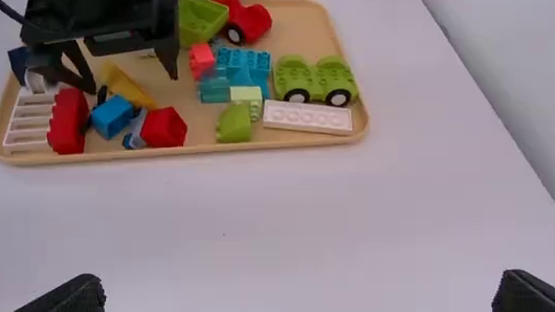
Query: Is the block at column 281, row 114 still farther away than 0.57 m along the line the tool tip is pointing? Answer yes or no.
Result: No.
Query: Relative to the TCP, is the block at column 281, row 114 off to the right? Answer yes or no.
Result: No.
